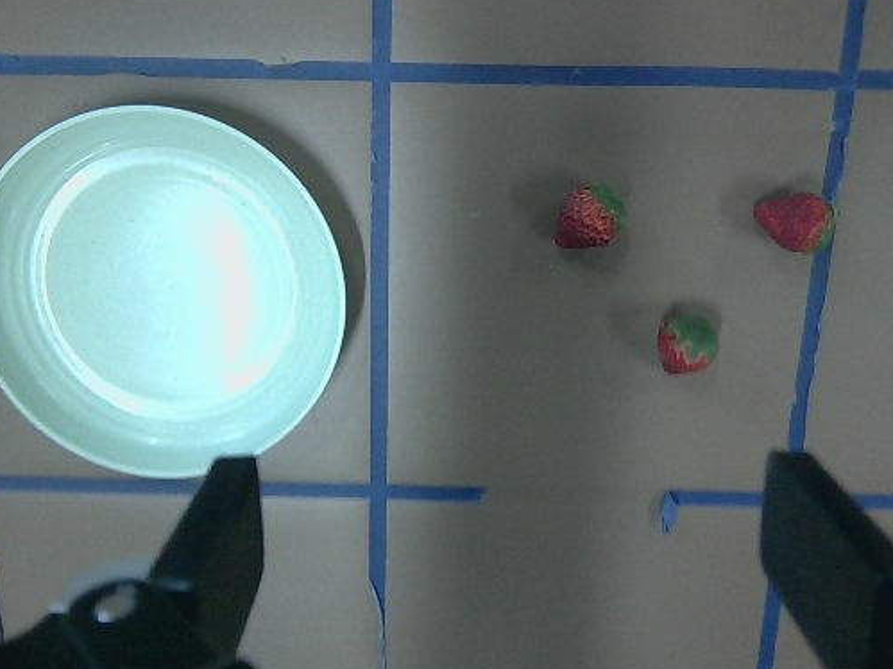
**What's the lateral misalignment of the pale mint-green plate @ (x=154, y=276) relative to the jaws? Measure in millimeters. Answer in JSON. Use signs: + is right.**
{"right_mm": -178}

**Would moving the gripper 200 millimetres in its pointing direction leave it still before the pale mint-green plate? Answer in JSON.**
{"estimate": true}

